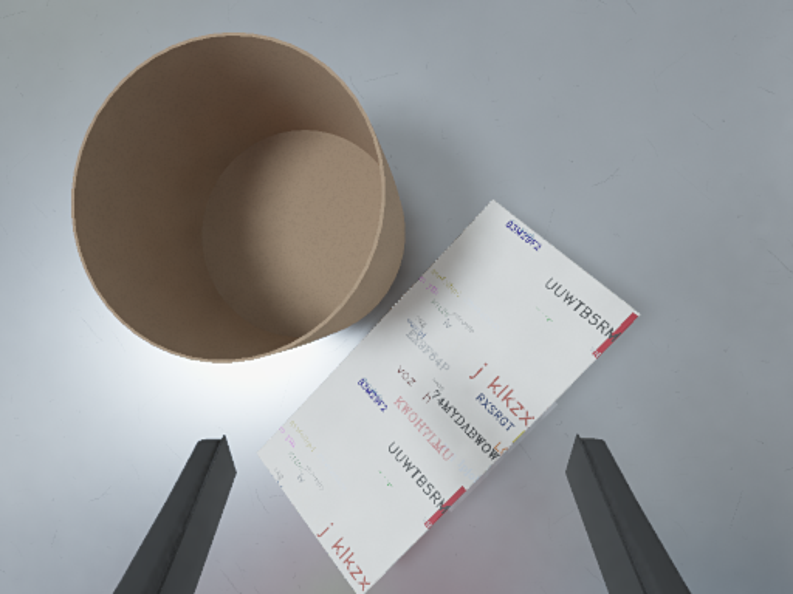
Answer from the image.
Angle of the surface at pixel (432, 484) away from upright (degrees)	75
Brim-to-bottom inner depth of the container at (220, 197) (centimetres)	8.1
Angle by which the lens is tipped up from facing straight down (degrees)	7
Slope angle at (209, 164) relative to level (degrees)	87
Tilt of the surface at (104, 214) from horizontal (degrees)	90
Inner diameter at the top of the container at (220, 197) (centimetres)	11.4
